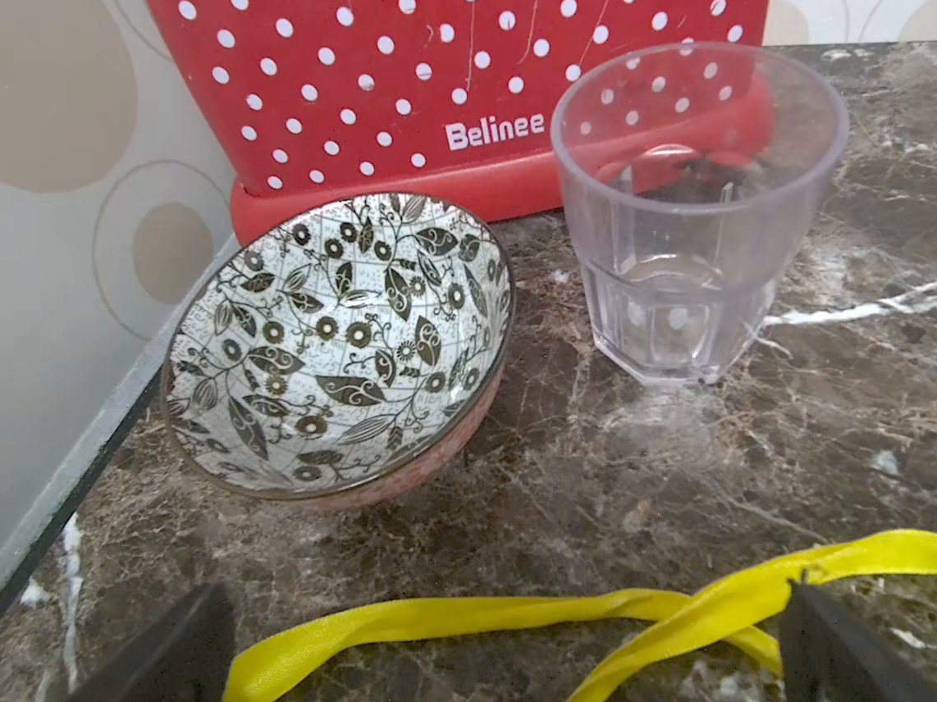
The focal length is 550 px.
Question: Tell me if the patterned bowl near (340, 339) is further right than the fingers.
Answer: No.

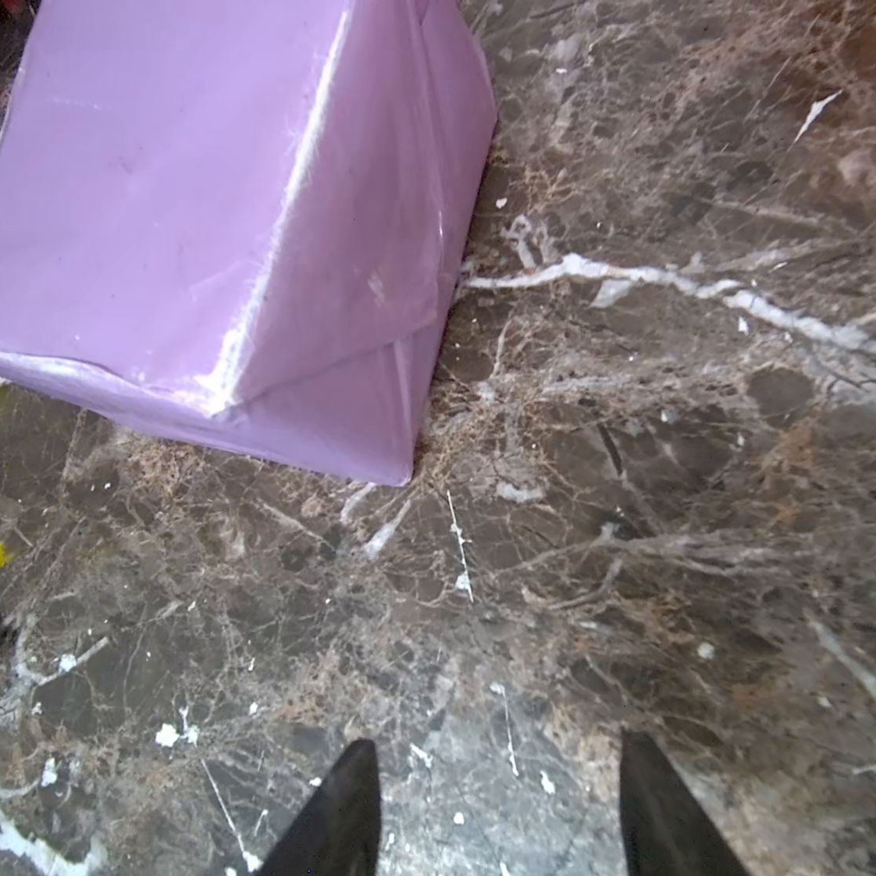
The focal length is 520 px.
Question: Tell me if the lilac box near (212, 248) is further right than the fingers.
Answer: No.

